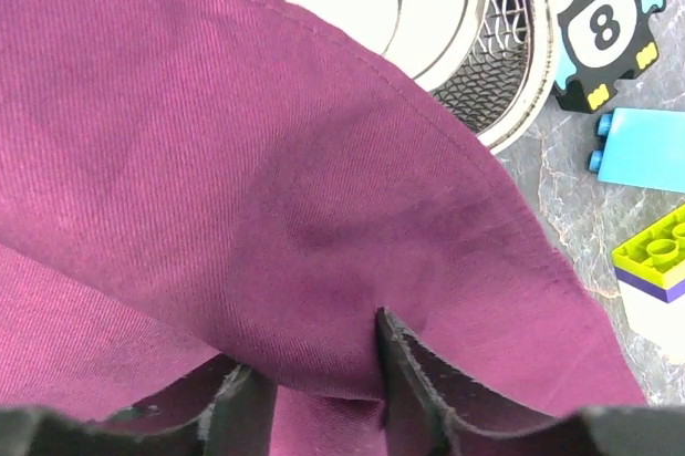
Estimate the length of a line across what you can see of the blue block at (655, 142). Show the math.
Actual size ≈ 3.1 cm
Endpoints: (650, 187), (660, 111)
Size in the image = √((660 - 650)² + (187 - 111)²) = 77 px
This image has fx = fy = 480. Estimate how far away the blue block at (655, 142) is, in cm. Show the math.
Depth = focal length · actual size / size in the image = 480 · 3.1 / 77 = 19.3 cm
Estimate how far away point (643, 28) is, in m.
0.186
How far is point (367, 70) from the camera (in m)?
0.117
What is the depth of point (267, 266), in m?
0.120
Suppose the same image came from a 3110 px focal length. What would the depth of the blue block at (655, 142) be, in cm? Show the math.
Depth = focal length · actual size / size in the image = 3110 · 3.1 / 77 = 125.2 cm
